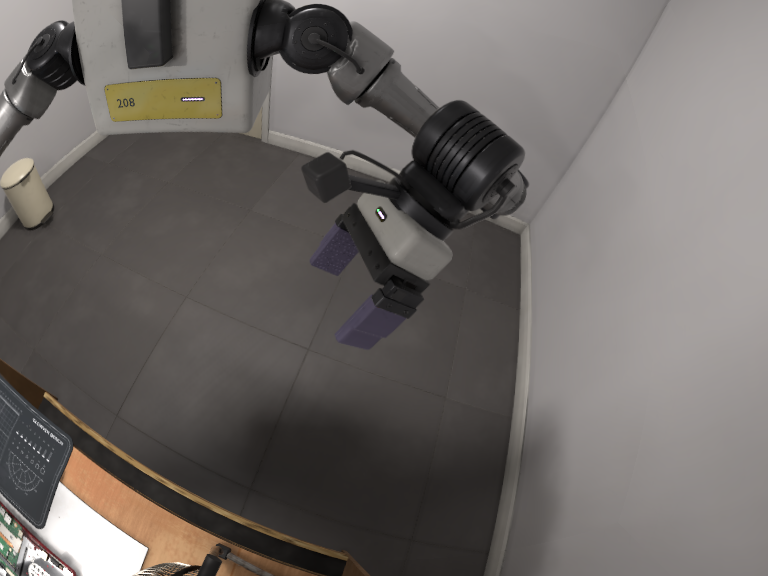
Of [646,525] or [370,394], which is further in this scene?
[370,394]

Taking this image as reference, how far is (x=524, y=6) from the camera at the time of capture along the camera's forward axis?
1.113 m

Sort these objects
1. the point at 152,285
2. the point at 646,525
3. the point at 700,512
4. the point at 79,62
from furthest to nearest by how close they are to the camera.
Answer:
the point at 152,285 → the point at 646,525 → the point at 700,512 → the point at 79,62

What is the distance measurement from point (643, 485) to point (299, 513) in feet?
3.483

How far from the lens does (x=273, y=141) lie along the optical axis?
207.4cm

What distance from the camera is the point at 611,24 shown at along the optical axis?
3.333 feet

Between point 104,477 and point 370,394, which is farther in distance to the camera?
point 370,394

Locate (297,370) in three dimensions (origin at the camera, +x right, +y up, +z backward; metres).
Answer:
(-0.340, -0.325, -1.310)

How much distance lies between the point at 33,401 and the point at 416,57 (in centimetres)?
229.0

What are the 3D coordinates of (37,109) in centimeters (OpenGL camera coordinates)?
(-58.3, 30.0, -31.4)

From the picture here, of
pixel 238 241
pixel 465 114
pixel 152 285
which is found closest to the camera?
pixel 465 114

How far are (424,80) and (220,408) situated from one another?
5.828ft

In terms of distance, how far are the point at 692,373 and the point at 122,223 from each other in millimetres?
2397

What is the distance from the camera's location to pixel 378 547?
3.233 ft

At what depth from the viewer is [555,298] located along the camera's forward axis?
1.441 meters

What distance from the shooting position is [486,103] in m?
1.563

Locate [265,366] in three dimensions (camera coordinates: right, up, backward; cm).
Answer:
(-46.6, -30.9, -128.5)

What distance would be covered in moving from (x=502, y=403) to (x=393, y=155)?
149.3 cm

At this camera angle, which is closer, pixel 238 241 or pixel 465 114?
pixel 465 114

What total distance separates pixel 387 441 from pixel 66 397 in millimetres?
1355

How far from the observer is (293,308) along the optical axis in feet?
4.795

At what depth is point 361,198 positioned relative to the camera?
31.4cm

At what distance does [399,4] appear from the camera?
1.266 meters
